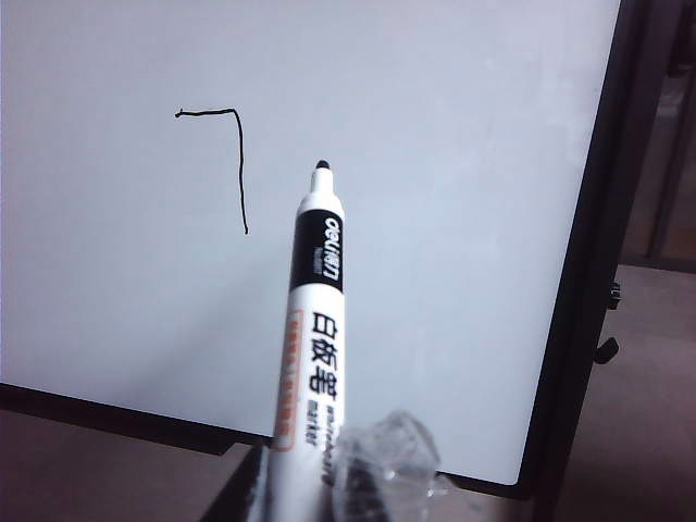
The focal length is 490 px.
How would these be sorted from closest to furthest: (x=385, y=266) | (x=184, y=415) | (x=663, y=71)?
(x=663, y=71) < (x=385, y=266) < (x=184, y=415)

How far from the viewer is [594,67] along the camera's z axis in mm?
367

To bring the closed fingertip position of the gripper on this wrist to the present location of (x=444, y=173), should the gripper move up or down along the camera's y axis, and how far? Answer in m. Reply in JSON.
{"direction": "up", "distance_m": 0.109}

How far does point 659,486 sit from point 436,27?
154.9 centimetres

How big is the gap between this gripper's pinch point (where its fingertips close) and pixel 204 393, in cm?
49.7

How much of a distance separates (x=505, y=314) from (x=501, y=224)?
85 millimetres

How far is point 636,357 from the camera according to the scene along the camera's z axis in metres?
2.064

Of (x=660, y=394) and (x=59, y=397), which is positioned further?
(x=660, y=394)

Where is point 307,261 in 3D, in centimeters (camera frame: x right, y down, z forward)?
(-1.2, 0.1, 12.8)

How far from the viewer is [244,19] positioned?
0.407 metres

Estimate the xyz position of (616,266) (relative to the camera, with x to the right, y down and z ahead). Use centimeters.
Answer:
(20.9, 0.6, 39.6)

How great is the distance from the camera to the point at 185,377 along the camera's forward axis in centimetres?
55.2

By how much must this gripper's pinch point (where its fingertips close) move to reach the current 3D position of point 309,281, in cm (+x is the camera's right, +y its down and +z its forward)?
(-0.2, -3.2, 2.8)

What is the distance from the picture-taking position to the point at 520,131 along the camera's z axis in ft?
1.287

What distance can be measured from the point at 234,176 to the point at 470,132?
0.701 feet

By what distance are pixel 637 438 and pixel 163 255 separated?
1.665 m

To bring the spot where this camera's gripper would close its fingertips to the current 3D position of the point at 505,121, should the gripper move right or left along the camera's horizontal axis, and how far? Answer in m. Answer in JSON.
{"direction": "right", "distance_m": 0.128}

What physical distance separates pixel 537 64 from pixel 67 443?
61.0 cm

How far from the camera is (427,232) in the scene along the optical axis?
1.432ft

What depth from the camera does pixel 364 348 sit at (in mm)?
491

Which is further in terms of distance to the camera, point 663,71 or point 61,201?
point 61,201

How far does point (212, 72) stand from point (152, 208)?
14.7 cm

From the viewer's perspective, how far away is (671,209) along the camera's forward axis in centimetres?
292.3

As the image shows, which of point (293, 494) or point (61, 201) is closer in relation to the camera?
point (293, 494)

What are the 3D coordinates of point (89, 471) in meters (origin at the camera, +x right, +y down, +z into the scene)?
(-0.280, 0.225, 0.526)

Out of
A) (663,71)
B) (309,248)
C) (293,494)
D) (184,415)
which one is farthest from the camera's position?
(184,415)

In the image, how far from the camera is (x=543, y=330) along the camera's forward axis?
446 millimetres
